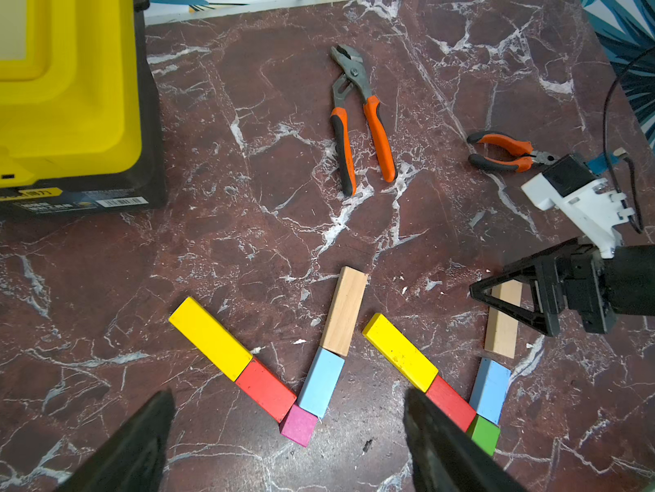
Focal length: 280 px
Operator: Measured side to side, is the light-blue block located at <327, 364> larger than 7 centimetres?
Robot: no
